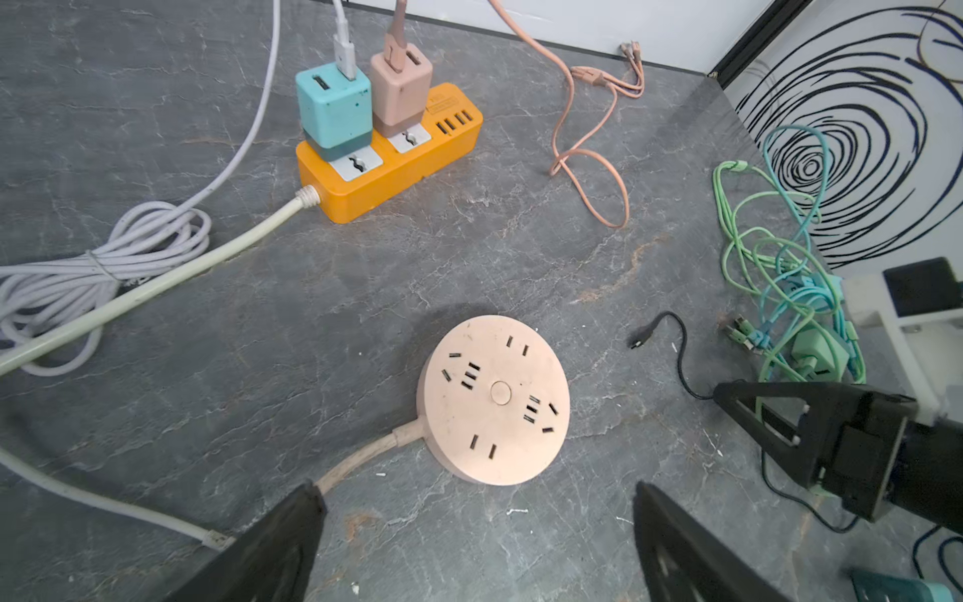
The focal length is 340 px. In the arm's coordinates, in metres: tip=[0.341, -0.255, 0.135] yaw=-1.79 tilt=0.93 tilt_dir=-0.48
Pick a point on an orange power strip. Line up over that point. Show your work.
Orange power strip: at (396, 162)
Where the gripper would land: (405, 482)
Error right in the picture ≈ -0.027 m
Error up in the picture ≈ 0.205 m
Picture right, in the arm's axes = (cos(yaw), sin(yaw)) = (cos(-1.79), sin(-1.79)) = (-0.217, -0.976)
Picture up, in the arm's axes = (-sin(yaw), cos(yaw)) = (0.976, -0.217)
Move = error right * picture right + error up * picture up = -0.027 * (-0.217, -0.976) + 0.205 * (0.976, -0.217) = (0.206, -0.018) m
Target = tip + move = (0.341, -0.255) + (0.206, -0.018) = (0.547, -0.273) m
Distance to move = sqrt(0.206^2 + (-0.018)^2) = 0.207 m
Lined up before moving (within 0.02 m)? 0.207 >= 0.02, so no
